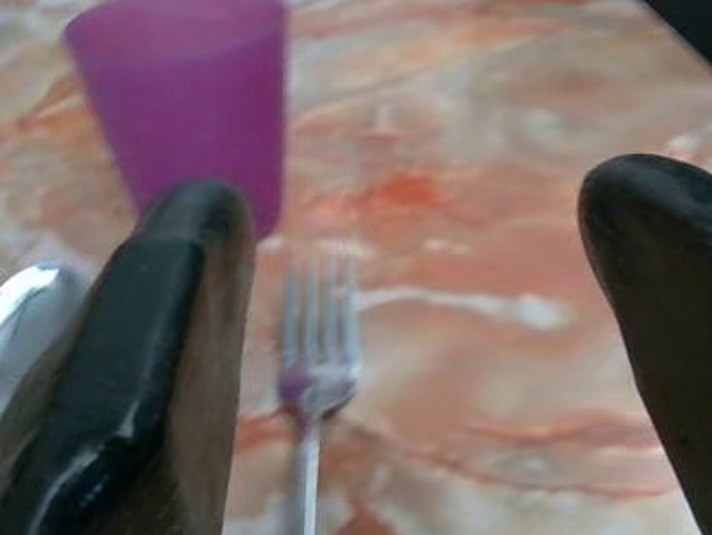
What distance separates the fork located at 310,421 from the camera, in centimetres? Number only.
19.9
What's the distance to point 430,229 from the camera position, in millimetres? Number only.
268
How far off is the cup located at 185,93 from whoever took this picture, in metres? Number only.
0.210
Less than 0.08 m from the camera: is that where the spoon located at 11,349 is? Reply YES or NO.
NO
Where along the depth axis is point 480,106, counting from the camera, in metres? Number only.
0.349
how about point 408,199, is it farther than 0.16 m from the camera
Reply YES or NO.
YES
